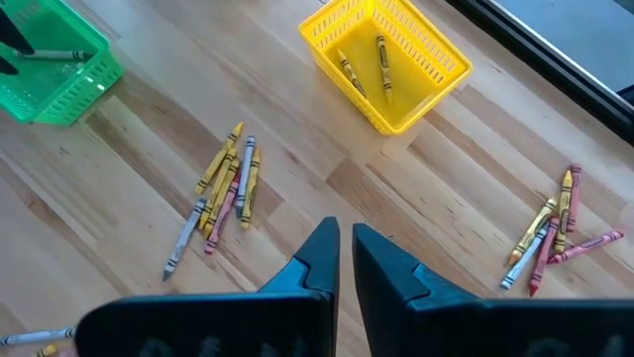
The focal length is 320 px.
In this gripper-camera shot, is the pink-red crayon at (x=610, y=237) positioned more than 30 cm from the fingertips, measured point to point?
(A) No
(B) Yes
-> B
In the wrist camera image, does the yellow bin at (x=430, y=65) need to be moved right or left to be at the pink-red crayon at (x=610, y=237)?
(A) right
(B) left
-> A
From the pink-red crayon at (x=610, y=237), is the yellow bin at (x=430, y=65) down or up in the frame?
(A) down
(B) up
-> B
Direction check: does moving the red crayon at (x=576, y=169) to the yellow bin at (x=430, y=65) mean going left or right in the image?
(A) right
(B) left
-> B
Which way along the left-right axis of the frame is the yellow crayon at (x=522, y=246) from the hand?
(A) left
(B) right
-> B
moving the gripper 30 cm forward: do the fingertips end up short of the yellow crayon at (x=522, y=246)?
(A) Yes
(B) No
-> B
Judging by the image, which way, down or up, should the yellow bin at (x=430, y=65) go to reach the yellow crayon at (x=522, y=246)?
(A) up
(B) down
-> B
